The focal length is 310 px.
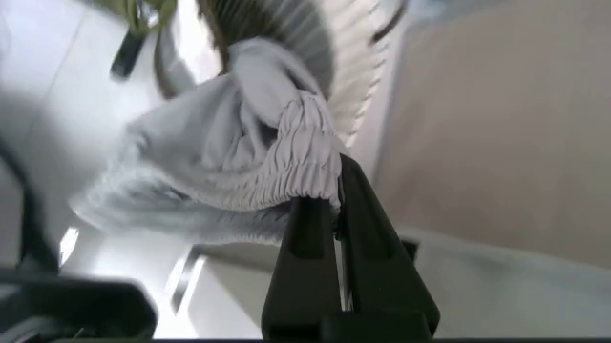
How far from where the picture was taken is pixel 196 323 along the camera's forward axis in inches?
30.24

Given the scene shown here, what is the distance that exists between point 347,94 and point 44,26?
67.6 centimetres

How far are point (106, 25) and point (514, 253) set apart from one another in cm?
113.5

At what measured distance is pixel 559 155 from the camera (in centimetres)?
73.0

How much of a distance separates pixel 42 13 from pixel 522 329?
129.5 centimetres

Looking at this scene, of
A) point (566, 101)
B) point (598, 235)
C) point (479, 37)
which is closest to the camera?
point (598, 235)

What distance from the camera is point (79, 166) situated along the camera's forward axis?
0.709 m

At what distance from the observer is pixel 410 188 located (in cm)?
101.8

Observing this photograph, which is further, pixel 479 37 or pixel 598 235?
pixel 479 37

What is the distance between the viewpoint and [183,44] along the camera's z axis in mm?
461

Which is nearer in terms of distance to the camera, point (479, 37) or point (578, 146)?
point (578, 146)

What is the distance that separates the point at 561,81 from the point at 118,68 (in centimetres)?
109.6

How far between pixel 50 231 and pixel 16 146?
0.196m

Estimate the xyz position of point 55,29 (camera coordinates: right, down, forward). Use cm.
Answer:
(-54.5, -31.4, 67.7)

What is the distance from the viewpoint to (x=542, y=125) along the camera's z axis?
77.4cm

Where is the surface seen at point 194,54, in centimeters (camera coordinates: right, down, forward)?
(-15.9, -17.2, 45.5)

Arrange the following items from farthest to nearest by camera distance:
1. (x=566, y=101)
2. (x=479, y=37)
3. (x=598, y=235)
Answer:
(x=479, y=37), (x=566, y=101), (x=598, y=235)

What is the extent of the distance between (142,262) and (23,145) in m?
0.371

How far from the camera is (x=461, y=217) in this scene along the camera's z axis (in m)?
0.866

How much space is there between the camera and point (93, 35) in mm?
712

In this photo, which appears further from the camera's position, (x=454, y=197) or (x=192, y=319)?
(x=454, y=197)

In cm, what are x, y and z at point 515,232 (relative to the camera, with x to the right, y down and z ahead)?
(53.4, 15.4, 76.1)

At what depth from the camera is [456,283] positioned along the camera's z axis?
84.6 centimetres
